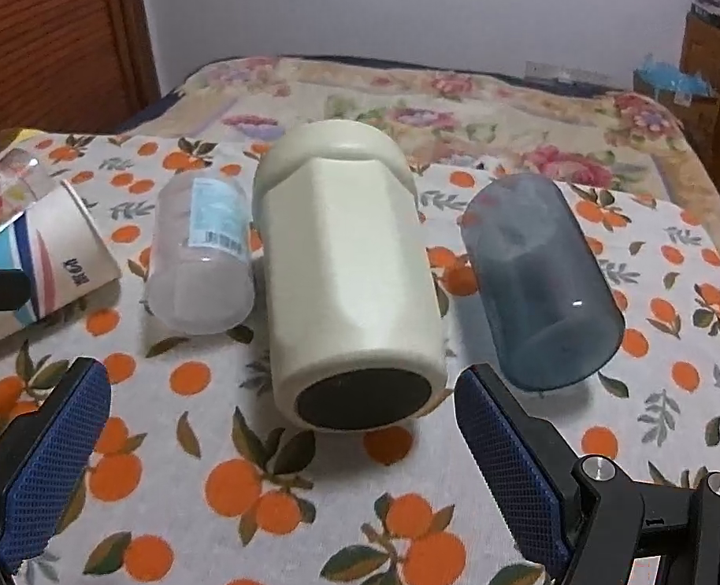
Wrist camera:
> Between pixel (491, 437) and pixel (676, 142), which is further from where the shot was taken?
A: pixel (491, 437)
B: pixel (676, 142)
B
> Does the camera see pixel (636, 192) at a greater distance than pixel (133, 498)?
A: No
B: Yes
B
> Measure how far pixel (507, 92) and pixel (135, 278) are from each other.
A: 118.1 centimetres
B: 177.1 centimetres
A
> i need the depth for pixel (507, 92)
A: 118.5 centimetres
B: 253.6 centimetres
A
